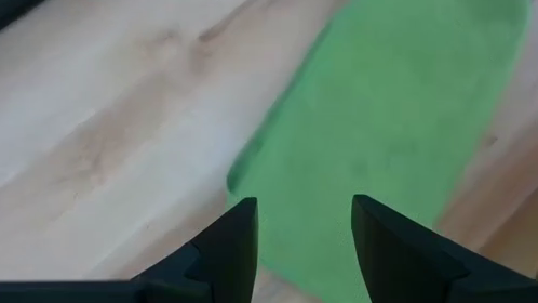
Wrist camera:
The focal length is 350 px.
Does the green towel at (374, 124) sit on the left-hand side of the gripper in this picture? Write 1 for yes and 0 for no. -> 0
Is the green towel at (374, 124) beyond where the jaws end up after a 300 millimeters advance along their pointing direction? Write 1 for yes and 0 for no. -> 0
